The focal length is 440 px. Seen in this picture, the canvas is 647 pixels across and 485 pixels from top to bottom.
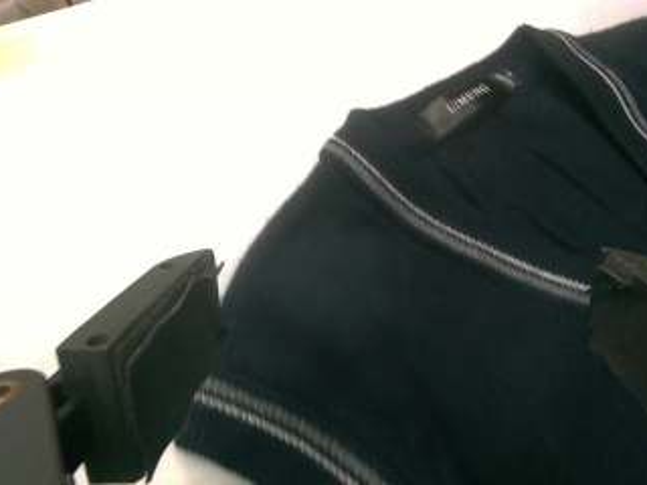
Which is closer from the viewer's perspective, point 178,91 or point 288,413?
point 288,413

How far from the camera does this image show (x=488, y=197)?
19.0cm

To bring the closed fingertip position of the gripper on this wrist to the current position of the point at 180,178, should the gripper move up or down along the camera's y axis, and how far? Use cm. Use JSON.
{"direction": "up", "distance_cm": 3.5}

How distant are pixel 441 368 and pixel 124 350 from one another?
0.109 meters

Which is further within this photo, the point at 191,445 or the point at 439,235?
the point at 439,235

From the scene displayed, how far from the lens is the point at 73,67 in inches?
9.94

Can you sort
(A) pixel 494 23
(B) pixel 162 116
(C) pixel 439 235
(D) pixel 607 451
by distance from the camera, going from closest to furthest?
1. (D) pixel 607 451
2. (C) pixel 439 235
3. (B) pixel 162 116
4. (A) pixel 494 23

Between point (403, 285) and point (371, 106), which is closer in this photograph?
point (403, 285)

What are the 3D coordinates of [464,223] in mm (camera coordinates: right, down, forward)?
(60, -8, 182)

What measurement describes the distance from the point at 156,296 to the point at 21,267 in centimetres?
12.9

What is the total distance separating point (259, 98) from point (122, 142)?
0.071 meters

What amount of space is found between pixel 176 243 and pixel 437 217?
108 mm

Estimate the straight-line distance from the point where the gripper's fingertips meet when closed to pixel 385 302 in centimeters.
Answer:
5.2

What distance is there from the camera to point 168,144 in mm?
214

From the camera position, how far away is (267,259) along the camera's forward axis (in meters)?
0.174

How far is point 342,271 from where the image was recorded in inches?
6.67

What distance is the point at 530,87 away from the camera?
0.228m

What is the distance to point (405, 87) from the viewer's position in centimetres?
23.7

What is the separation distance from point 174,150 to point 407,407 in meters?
0.155

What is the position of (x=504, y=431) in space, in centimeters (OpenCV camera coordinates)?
(5.8, 6.0, 13.5)

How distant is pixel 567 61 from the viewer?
0.228 metres

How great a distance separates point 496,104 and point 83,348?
219 mm

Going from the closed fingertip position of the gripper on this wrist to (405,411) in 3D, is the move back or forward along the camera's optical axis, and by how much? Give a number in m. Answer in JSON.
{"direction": "forward", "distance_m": 0.027}

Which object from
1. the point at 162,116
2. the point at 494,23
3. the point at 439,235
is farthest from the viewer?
the point at 494,23

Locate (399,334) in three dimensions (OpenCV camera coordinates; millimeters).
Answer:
(27, 33, 154)

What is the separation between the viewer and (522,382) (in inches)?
5.61

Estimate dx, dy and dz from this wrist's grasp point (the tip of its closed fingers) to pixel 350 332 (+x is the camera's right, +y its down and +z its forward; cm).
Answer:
(-1.0, 2.5, 4.3)
